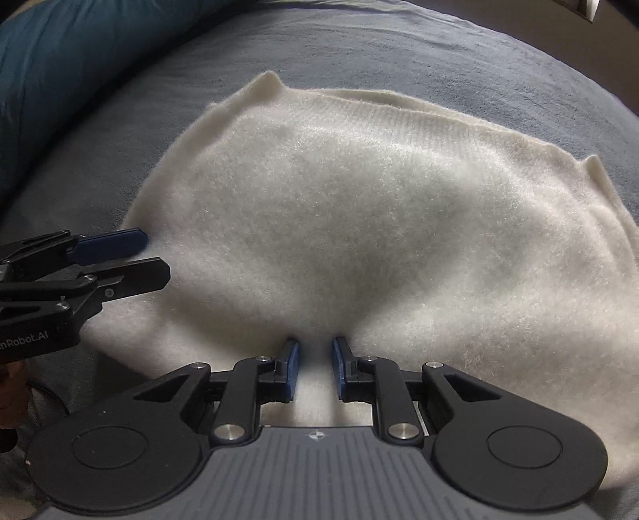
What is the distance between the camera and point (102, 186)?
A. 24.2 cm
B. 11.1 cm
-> A.
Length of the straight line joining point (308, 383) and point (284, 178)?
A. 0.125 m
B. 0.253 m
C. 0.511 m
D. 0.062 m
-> A.
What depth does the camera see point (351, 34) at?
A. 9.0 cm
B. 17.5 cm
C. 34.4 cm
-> C.
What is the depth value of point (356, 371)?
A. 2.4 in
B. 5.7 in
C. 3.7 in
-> C.
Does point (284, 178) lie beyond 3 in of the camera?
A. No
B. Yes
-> B.
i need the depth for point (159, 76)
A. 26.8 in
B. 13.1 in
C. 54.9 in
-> B.
